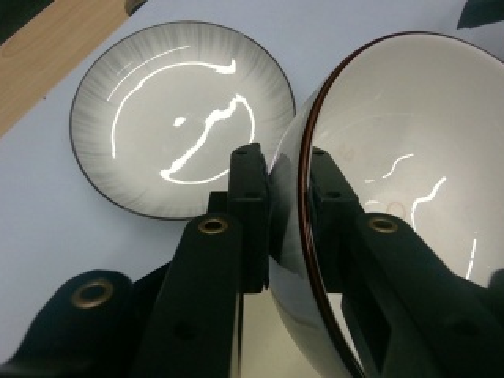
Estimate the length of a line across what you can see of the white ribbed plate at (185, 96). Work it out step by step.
Physical size ≈ 18.0 cm
Edge pixels: (90, 182), (261, 48)
Size in pixels = √((261 - 90)² + (182 - 48)²) = 217 px
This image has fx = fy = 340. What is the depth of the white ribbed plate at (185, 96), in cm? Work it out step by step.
Depth = focal length · physical size / size in pixels = 340 · 18.0 / 217 = 28.2 cm
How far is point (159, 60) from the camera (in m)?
0.311
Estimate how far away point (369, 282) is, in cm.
6.3
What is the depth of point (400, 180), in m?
0.142
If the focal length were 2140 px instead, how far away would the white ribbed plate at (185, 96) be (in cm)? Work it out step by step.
Depth = focal length · physical size / size in pixels = 2140 · 18.0 / 217 = 177.5 cm
